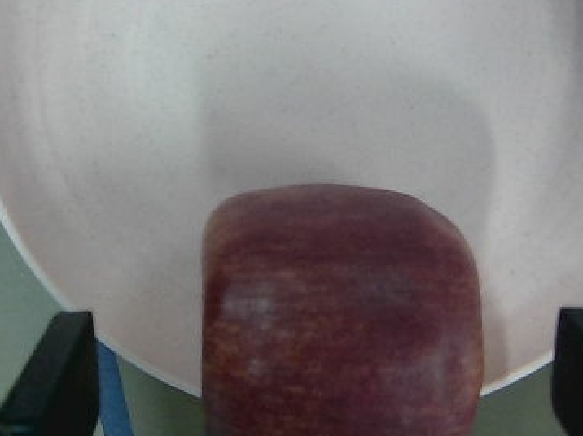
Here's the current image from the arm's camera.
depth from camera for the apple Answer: 15.4 cm
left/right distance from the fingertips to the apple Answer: 0.4 cm right
